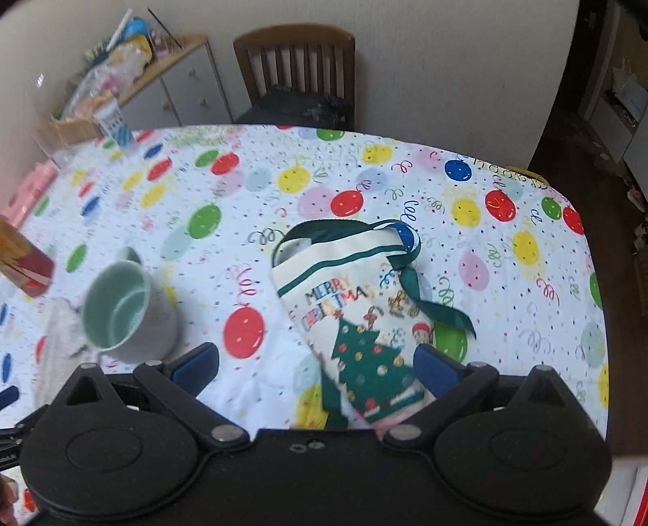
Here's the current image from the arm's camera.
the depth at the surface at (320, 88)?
approximately 0.914 meters
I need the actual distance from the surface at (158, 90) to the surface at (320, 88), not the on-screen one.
approximately 0.552 meters
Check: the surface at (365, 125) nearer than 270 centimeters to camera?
yes
